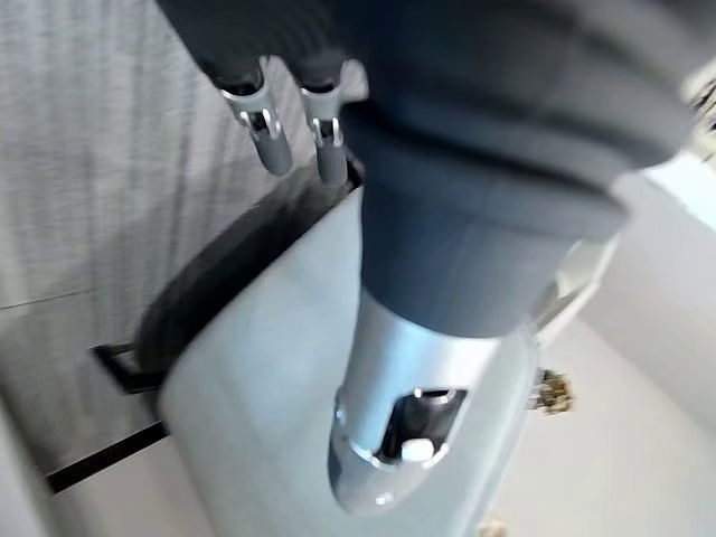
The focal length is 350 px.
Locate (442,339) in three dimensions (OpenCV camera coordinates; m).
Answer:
(0.018, 0.012, 0.081)

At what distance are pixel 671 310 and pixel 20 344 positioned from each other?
2062 mm

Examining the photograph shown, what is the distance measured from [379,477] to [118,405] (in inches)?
33.79

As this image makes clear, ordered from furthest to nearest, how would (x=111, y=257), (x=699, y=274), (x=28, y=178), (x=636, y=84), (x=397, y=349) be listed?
(x=699, y=274) > (x=111, y=257) > (x=28, y=178) > (x=397, y=349) > (x=636, y=84)

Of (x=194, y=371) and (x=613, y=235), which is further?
(x=194, y=371)

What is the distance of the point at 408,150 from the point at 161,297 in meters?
0.68

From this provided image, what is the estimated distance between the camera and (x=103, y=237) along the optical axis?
0.49 meters

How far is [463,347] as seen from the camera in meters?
0.08

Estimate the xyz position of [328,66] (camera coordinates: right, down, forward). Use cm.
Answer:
(-1.2, -7.1, 11.3)

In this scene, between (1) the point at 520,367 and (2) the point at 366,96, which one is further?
(1) the point at 520,367

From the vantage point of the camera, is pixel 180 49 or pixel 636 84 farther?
pixel 180 49

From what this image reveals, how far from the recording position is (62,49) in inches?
13.19

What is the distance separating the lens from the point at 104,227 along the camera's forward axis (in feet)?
1.58

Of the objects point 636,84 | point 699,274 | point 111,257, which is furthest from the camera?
point 699,274

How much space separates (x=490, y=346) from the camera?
0.08m

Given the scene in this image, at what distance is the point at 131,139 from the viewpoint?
1.410 ft

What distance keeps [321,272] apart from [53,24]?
37.5 centimetres

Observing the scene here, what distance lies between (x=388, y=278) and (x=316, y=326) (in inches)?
16.79

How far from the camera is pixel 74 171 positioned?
0.41 meters

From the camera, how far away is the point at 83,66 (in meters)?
0.35

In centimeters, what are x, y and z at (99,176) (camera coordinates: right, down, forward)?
(-32.8, -13.9, 43.4)

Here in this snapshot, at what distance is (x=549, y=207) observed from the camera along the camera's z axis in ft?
0.20

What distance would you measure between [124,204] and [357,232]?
12.65 inches
